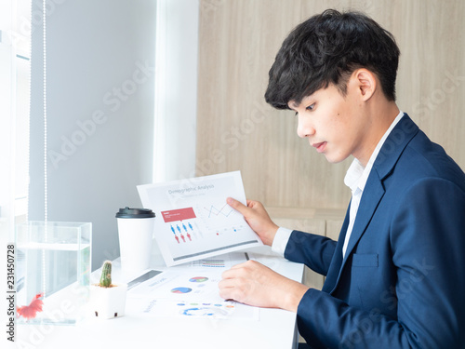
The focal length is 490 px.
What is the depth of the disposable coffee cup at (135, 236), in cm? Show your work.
Edges: (135, 207), (130, 275)
True span ≈ 18.9 cm
Apparent span = √((135 − 130)² + (275 − 207)²) = 68 px
Depth = focal length × true span / apparent span = 490 × 18.9 / 68 = 136.2 cm
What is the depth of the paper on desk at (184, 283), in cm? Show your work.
Edges: (125, 310), (259, 310)
True span ≈ 29.7 cm
Apparent span = 259 − 125 = 134 px
Depth = focal length × true span / apparent span = 490 × 29.7 / 134 = 108.6 cm
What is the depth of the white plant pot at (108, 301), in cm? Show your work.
Edges: (90, 301), (125, 301)
True span ≈ 6.8 cm
Apparent span = 125 − 90 = 35 px
Depth = focal length × true span / apparent span = 490 × 6.8 / 35 = 95.2 cm
